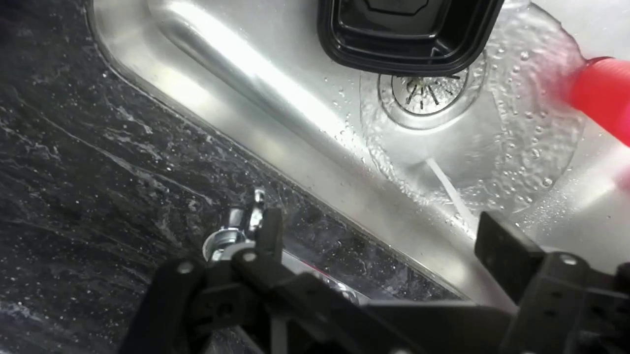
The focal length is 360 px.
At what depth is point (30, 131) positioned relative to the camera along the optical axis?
227 mm

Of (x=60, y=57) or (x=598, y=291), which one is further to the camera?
(x=60, y=57)

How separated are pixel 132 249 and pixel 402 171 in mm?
296

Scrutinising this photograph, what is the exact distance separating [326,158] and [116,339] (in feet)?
0.763

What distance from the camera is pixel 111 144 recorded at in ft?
0.772

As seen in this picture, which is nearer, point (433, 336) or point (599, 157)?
point (433, 336)

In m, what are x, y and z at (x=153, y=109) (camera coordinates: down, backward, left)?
(-0.043, -0.225, 0.101)

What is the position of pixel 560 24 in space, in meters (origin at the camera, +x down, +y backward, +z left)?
(-0.152, -0.356, -0.240)

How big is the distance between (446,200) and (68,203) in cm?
40.0

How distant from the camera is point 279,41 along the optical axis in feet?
1.104

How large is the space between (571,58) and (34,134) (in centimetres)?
47.5

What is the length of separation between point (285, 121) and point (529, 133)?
0.286m

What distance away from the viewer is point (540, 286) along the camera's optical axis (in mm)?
95

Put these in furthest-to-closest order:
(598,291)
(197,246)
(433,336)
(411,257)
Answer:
(411,257)
(197,246)
(598,291)
(433,336)

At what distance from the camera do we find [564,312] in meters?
0.086

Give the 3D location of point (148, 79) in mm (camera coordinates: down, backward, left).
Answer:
(-64, -232, 107)

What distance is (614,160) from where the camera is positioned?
0.443 meters

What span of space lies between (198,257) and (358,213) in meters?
0.139

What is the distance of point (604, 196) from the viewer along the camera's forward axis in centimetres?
46.7

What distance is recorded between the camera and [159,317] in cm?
8.7

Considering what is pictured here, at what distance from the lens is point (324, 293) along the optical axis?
0.299ft

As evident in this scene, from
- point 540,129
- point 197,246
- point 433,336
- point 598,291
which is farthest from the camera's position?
point 540,129

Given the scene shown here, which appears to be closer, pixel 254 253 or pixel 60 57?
pixel 254 253
